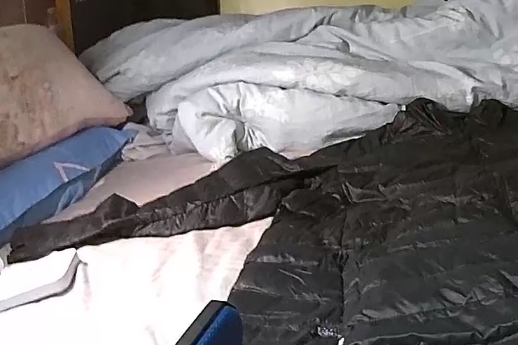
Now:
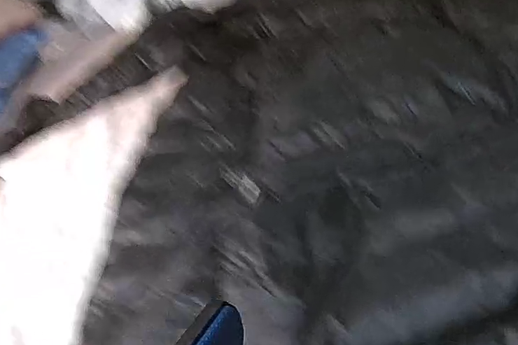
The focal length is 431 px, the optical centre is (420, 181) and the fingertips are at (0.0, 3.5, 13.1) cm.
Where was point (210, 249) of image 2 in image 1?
out of view
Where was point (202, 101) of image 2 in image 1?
[291, 253]
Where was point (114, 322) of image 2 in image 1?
out of view
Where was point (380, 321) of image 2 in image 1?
out of view
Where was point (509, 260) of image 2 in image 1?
out of view
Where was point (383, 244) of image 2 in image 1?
out of view
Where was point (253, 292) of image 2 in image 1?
out of view
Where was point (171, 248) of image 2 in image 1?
out of view
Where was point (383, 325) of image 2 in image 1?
out of view
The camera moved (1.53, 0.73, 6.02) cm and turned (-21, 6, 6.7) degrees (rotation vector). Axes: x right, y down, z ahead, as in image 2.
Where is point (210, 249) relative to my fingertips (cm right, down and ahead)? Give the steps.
In image 1: out of view, so can't triangulate
Depth ≈ 16.7 cm
Right of the camera ≈ -9.0 cm
Down from the camera ≈ 2.9 cm
From the fingertips = (right, down, depth) - fingertips = (-9.0, 2.9, 16.7) - (0.0, 3.5, 13.1) = (-9.0, -0.6, 3.6) cm
Between the fingers? no
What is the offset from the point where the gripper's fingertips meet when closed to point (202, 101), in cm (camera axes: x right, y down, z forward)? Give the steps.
In image 1: (291, 253)
Lens distortion: too large to triangulate
Depth ≈ 30.2 cm
Right of the camera ≈ -17.1 cm
Down from the camera ≈ -6.3 cm
From the fingertips = (right, down, depth) - fingertips = (-17.1, -6.3, 30.2) - (0.0, 3.5, 13.1) = (-17.1, -9.8, 17.1) cm
Between the fingers? no
